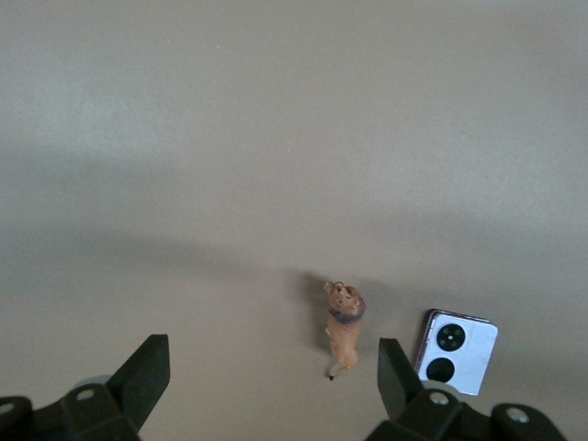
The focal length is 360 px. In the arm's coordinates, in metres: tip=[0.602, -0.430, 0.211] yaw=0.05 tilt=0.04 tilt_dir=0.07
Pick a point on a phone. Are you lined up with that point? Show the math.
Phone: pixel (457, 340)
Going straight down, the gripper lands at: (279, 265)
Gap right in the image ≈ 0.189 m
Gap up in the image ≈ -0.084 m
Image right, in the arm's axes = (cos(yaw), sin(yaw)) = (cos(0.05), sin(0.05)) = (0.999, 0.050)
Image up, in the arm's axes = (-sin(yaw), cos(yaw)) = (-0.050, 0.999)
Move = gap right · image right + gap up · image up = 0.189 · (0.999, 0.050) + (-0.084) · (-0.050, 0.999) = (0.193, -0.074) m
New position = tip + move = (0.602, -0.430) + (0.193, -0.074) = (0.795, -0.504) m
Length of the move = √(0.193² + (-0.074)²) = 0.207 m
Lined up (within 0.02 m)? 0.207 ≥ 0.02, so no
